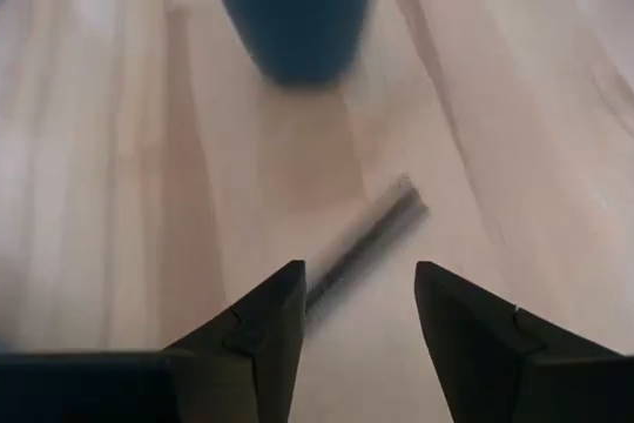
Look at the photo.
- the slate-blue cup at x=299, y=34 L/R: Left.
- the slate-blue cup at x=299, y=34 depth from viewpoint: 164mm.
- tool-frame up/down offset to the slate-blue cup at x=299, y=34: Up by 73mm.
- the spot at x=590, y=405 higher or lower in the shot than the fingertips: Lower.
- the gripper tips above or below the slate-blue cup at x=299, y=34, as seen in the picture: Below.
